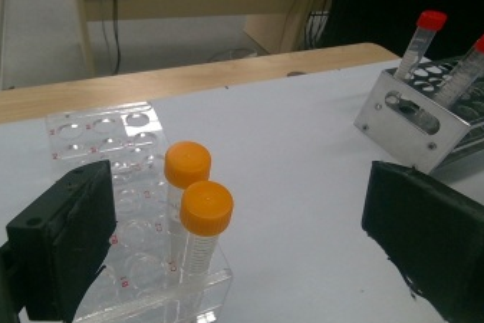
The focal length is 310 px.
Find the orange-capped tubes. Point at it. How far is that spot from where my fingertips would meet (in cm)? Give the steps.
Where the fingertips would meet: at (234, 177), depth: about 11.2 cm
Orange-capped tubes: at (206, 208), depth: about 12.0 cm
Forward = object depth - fingertip depth = 12.0 - 11.2 = 0.8 cm
Right of the fingertips: about -1.0 cm
Down from the fingertips: about 1.2 cm
Total distance = sqrt(forward^2 + right^2 + down^2) = sqrt(0.8^2 + (-1.0)^2 + 1.2^2) = 1.8 cm
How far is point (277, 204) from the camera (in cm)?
28.3
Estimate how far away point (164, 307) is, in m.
0.154
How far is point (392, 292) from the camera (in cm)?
23.4
